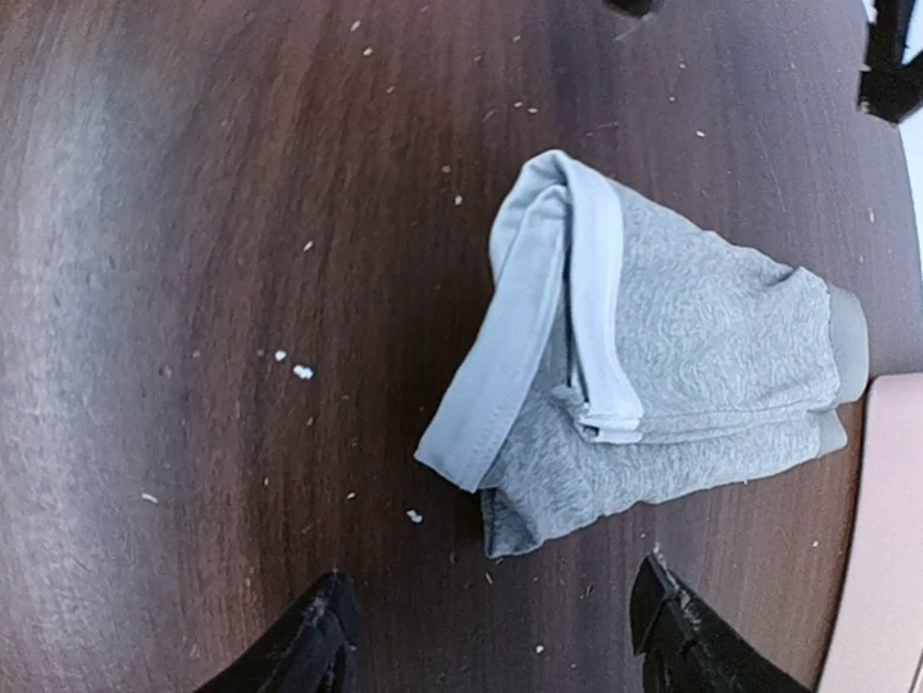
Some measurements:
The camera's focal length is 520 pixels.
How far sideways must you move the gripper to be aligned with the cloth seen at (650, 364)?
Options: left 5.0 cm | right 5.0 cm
right 5.0 cm
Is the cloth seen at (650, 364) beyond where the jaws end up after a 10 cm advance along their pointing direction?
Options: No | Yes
No
